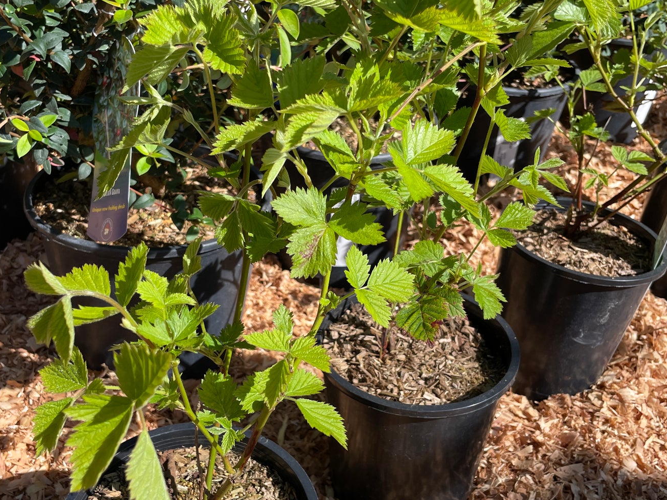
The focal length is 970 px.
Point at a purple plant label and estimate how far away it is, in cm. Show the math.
Pixel: (109, 138)
Endpoints: (105, 243), (117, 42)
Apparent size = sqrt((117 - 105)**2 + (243 - 42)**2) = 201 px
True size ~ 16.7 cm
Distance from the camera = focal length * true size / apparent size = 970 * 16.7 / 201 = 80.6 cm
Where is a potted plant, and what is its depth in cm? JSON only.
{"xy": [227, 420], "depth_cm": 61.1}
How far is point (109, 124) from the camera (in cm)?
80.4
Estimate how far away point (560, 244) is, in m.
1.026
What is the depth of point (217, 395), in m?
0.613
